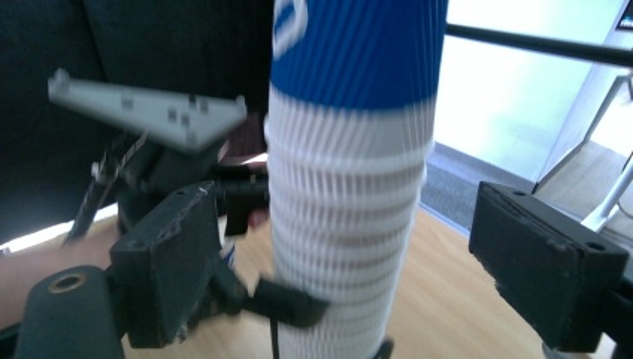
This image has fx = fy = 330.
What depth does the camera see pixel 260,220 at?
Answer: I'd estimate 0.233m.
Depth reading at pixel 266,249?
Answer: Close to 0.471m.
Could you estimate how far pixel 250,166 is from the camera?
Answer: Estimated at 0.238m.
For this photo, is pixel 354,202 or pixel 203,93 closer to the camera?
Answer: It looks like pixel 354,202 is nearer.
